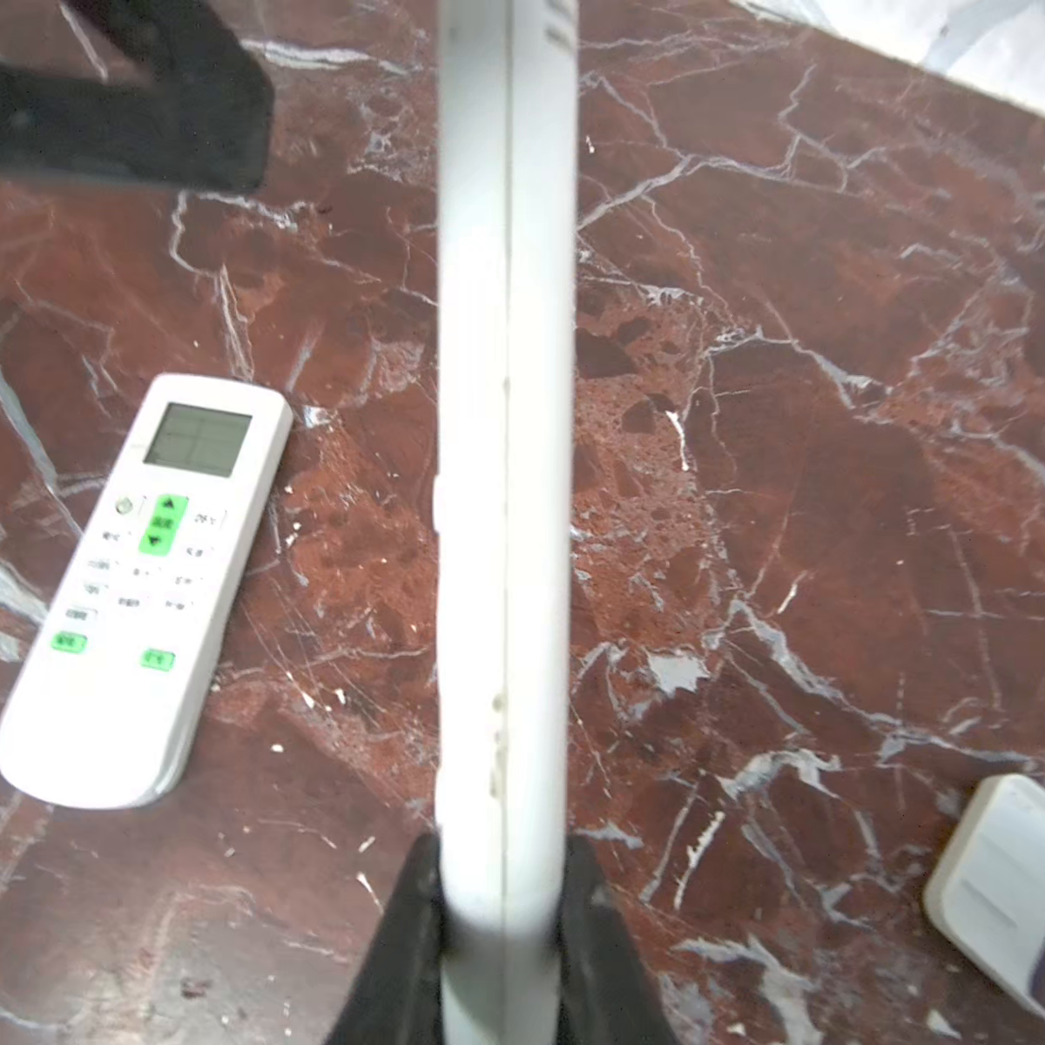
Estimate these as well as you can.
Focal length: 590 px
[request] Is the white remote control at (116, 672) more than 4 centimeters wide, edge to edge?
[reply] Yes.
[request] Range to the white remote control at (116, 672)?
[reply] 19.2 centimeters.
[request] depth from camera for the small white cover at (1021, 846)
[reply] 18.8 centimeters.
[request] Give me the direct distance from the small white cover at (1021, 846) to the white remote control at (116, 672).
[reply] 29.7 centimeters.
